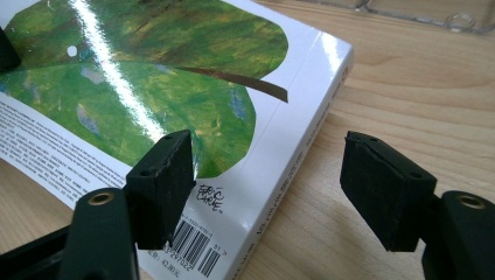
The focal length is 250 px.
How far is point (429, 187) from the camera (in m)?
0.06
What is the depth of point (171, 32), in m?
0.12
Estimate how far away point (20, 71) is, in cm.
11.8
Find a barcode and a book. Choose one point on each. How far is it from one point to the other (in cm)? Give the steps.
Barcode: pixel (189, 242), depth: about 9.2 cm
Book: pixel (139, 69), depth: about 11.5 cm
Difference in the image plane: about 7.5 cm
Depth difference = 11.5 - 9.2 = 2.3 cm
Total distance = sqrt(difference in the image plane^2 + depth difference^2) = sqrt(7.5^2 + 2.3^2) = 7.8 cm
